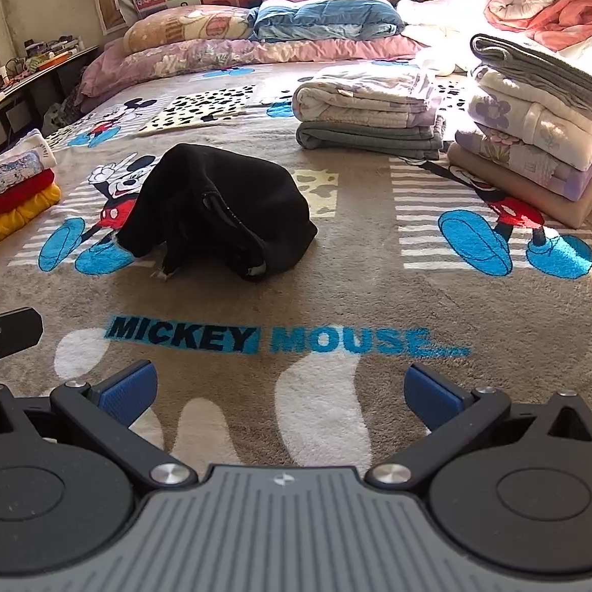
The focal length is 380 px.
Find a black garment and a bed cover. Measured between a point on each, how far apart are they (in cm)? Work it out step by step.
Black garment: at (205, 199), depth ≈ 29.8 cm
Bed cover: at (286, 368), depth ≈ 31.8 cm
Gap in the image plane ≈ 15.7 cm
Depth gap = 31.8 − 29.8 = 2.0 cm
Distance = √(gap in the image plane² + depth gap²) = √(15.7² + 2.0²) = 15.8 cm
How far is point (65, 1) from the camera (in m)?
1.320
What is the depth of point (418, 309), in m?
0.343
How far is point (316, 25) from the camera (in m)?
1.090
